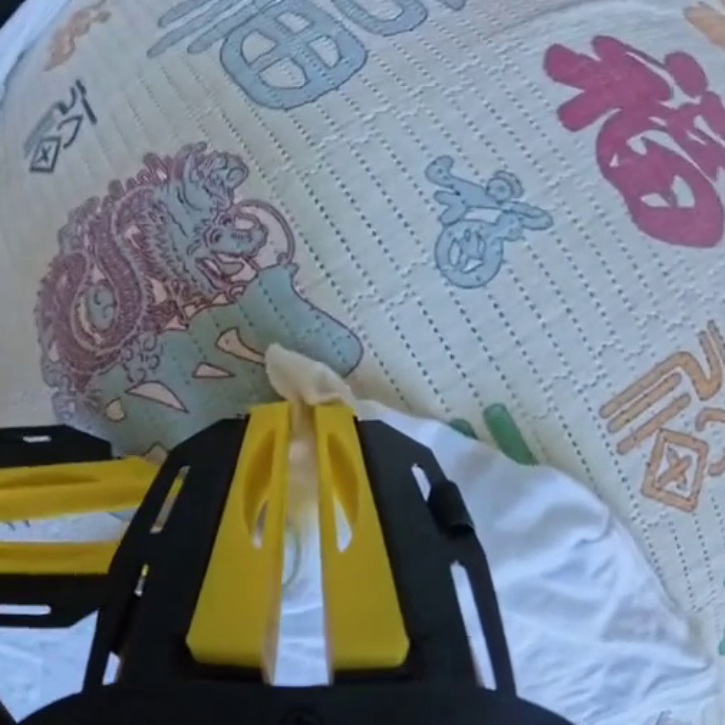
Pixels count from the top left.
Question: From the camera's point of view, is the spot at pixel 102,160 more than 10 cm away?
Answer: Yes

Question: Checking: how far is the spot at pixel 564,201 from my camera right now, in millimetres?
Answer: 207 mm from the camera.

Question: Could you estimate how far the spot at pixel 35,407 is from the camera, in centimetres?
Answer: That's 24.5 cm.

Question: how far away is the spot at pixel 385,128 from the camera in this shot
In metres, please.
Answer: 0.218 m from the camera.

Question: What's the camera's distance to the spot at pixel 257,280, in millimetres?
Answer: Looks like 221 mm.

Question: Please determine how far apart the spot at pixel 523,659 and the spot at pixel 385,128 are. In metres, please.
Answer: They're about 0.316 m apart.

